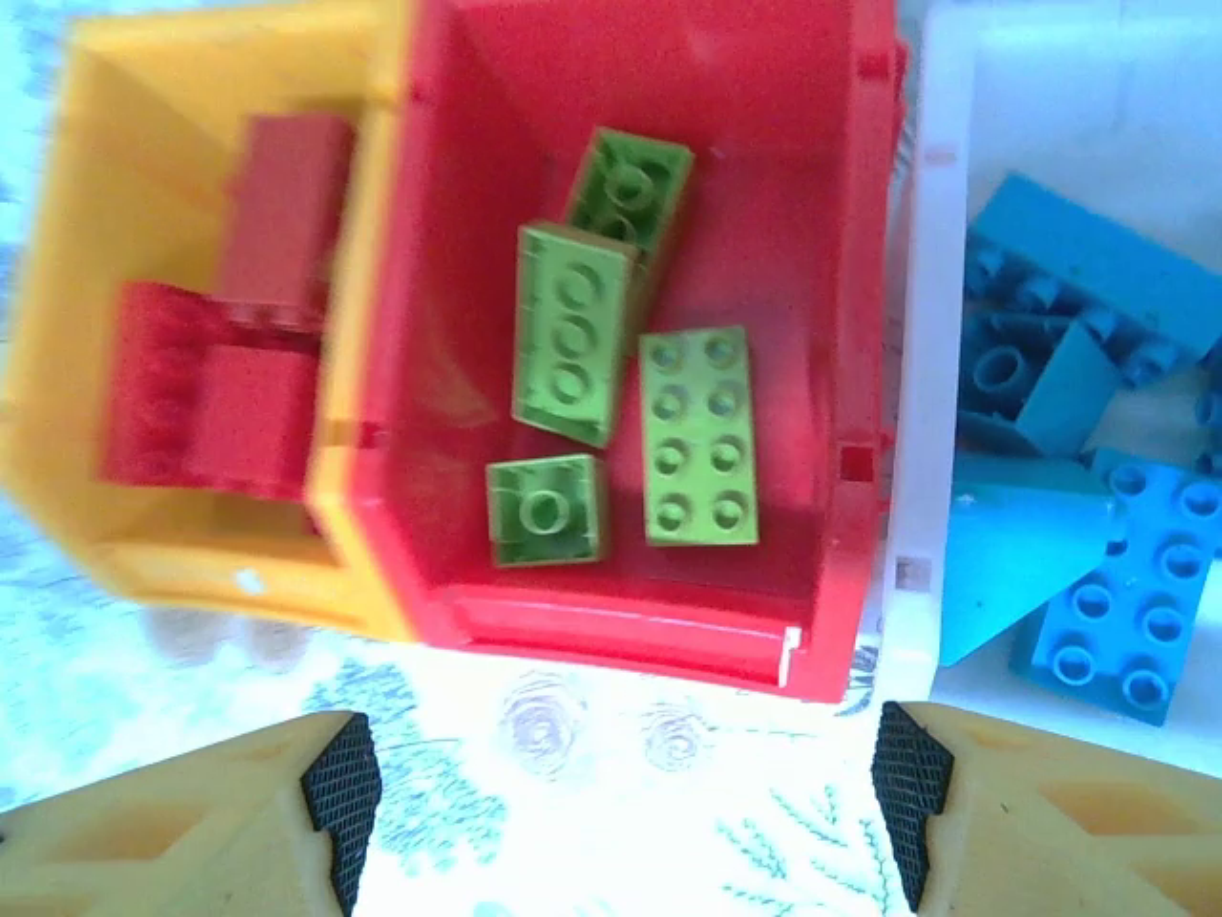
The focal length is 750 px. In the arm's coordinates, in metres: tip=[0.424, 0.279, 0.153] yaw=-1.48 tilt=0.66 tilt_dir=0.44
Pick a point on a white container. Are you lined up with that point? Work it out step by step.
White container: pixel (917, 381)
Where the gripper would land if lowered vertically: (722, 662)
Gap right in the picture ~ 0.047 m
Gap up in the picture ~ 0.059 m
Picture right, in the arm's axes = (cos(yaw), sin(yaw)) = (cos(-1.48), sin(-1.48)) = (0.091, -0.996)
Picture up, in the arm's axes = (-sin(yaw), cos(yaw)) = (0.996, 0.091)
Move = gap right * picture right + gap up * picture up = 0.047 * (0.091, -0.996) + 0.059 * (0.996, 0.091) = (0.063, -0.041) m
New position = tip + move = (0.424, 0.279) + (0.063, -0.041) = (0.487, 0.238) m
Distance to move = sqrt(0.063**2 + (-0.041)**2) = 0.075 m
Lined up (within 0.02 m)? 0.075 >= 0.02, so no
